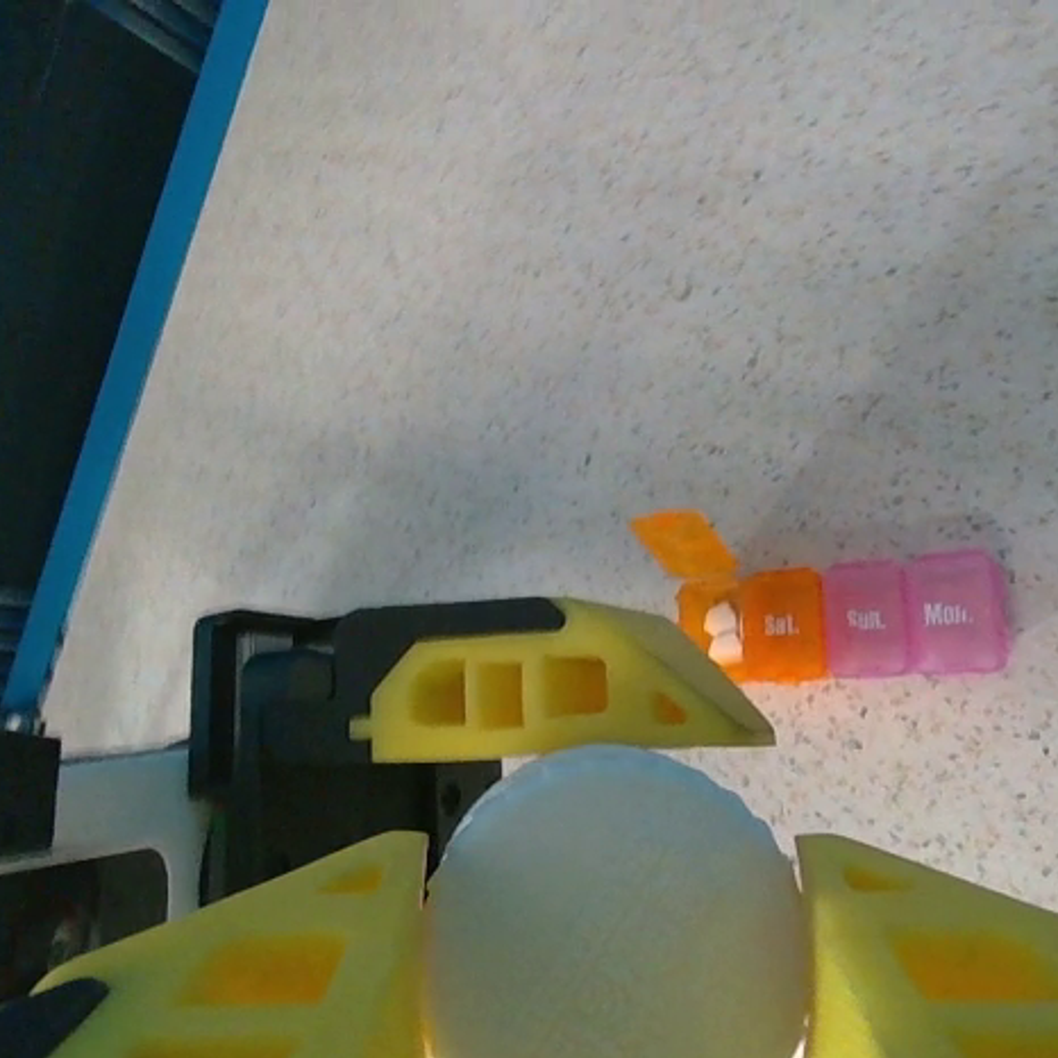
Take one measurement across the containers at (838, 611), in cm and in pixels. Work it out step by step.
Actual size ≈ 11.8 cm
Opposite edges: (678, 590), (1008, 635)
Apparent size = √((1008 − 678)² + (635 − 590)²) = 333 px
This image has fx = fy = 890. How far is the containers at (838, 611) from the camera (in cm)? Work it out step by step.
Distance = focal length × actual size ÷ apparent size = 890 × 11.8 ÷ 333 = 31.5 cm
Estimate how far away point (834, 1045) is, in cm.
7.3
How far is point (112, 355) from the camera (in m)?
0.67
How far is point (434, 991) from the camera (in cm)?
8.0
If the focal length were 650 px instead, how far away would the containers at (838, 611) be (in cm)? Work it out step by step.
Distance = focal length × actual size ÷ apparent size = 650 × 11.8 ÷ 333 = 23.0 cm
